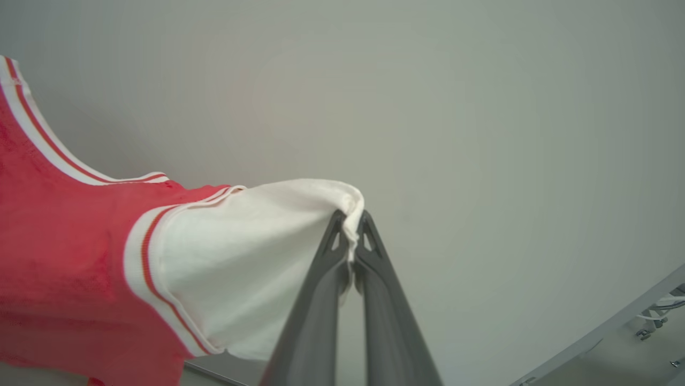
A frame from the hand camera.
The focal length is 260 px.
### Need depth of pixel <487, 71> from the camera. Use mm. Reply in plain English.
It's roughly 274 mm from the lens.

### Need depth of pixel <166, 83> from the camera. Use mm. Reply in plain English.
It's roughly 269 mm from the lens.

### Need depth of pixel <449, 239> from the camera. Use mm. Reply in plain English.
It's roughly 317 mm from the lens.

